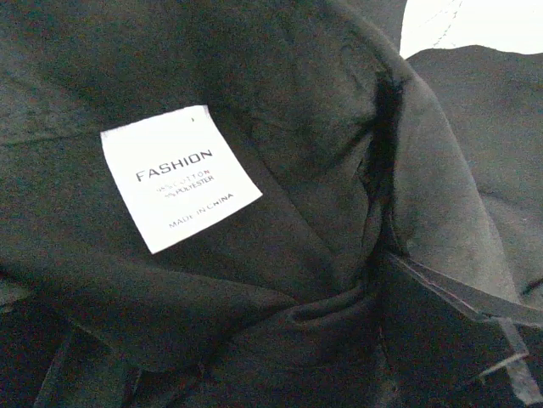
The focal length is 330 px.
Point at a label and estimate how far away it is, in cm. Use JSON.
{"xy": [178, 174], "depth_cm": 9.1}
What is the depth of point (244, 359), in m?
0.096
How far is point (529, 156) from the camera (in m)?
0.144
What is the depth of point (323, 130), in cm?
10.3
